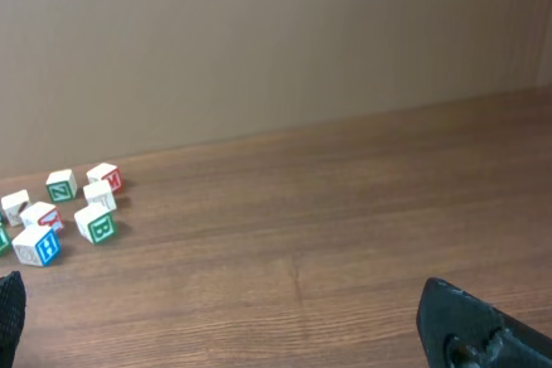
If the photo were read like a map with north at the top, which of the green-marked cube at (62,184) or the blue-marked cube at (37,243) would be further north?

The green-marked cube.

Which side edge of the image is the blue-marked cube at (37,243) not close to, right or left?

Right.

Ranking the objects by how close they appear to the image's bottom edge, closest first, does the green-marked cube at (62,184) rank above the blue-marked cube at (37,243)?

No.

